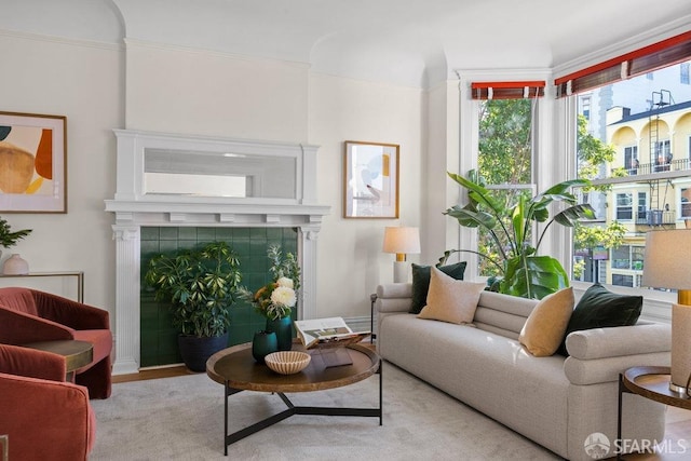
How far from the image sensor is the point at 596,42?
463 cm

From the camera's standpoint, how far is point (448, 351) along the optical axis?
335 centimetres

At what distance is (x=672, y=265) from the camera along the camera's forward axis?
7.14 feet

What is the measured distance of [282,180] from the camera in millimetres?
4664

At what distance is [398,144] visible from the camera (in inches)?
212

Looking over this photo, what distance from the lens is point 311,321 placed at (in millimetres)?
3268

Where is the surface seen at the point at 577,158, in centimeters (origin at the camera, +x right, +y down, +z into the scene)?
(230, -72, 495)

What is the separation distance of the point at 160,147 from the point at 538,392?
3.39m

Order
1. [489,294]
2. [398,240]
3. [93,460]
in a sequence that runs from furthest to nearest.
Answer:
[398,240] > [489,294] > [93,460]

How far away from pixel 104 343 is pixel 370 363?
174cm

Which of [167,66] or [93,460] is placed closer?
[93,460]

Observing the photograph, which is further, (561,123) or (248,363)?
(561,123)

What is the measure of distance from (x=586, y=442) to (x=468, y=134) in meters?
3.44

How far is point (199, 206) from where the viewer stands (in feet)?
13.9

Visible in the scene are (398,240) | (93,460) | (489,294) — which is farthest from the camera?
(398,240)

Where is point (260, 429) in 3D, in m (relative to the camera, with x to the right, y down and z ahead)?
(-0.48, 1.12, 2.81)

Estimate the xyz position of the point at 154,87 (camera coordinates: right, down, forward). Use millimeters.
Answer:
(-1610, -1204, 4211)

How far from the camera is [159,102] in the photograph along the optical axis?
4223 mm

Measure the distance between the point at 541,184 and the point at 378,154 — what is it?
170 cm

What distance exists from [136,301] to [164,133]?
4.67 feet

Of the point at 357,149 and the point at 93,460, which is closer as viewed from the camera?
the point at 93,460

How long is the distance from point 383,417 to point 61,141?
3.28 metres

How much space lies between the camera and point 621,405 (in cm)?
233
